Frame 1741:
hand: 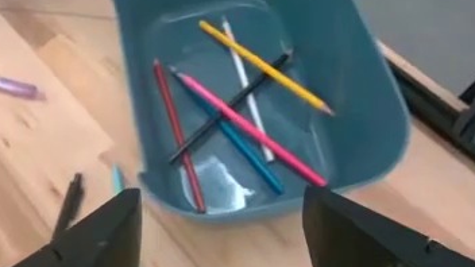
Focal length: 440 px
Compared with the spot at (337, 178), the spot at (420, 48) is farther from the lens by 1.104 m.
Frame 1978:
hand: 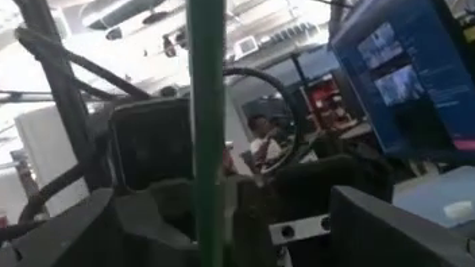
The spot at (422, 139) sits 1.103 m from the camera.
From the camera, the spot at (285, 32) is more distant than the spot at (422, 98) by 3.614 m.
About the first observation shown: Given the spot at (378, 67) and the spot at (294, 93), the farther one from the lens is the spot at (294, 93).
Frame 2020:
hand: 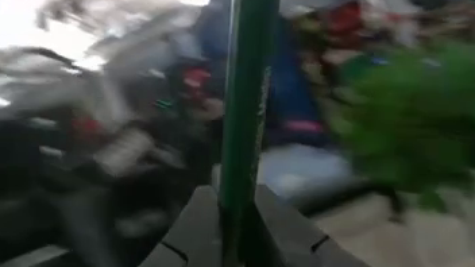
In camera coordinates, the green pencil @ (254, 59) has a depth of 0.072 m.
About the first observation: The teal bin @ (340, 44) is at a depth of 0.369 m.
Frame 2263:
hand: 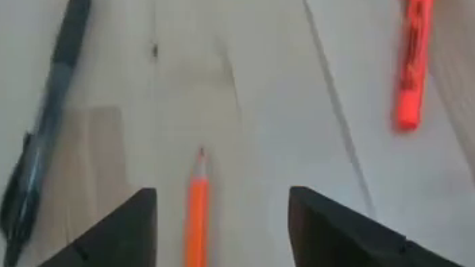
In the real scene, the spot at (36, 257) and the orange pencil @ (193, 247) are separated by 0.061 m, point to point.
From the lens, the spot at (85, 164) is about 0.177 m away.
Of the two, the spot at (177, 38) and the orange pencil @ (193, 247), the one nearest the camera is the orange pencil @ (193, 247).
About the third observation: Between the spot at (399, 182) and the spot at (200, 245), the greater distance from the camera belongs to the spot at (399, 182).
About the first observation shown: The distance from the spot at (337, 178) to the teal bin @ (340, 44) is 0.115 m.
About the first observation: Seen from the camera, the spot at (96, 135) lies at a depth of 0.419 m.
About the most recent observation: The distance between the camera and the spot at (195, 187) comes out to 0.177 m.
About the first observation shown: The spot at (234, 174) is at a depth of 0.407 m.
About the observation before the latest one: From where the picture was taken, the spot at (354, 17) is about 4.581 m away.
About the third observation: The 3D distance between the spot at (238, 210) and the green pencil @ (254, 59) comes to 0.034 m.
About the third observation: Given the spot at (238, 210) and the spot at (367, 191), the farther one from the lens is the spot at (367, 191).
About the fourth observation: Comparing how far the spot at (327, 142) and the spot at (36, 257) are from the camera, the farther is the spot at (327, 142).
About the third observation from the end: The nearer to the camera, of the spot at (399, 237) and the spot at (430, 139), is the spot at (399, 237).
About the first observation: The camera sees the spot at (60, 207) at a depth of 0.389 m.
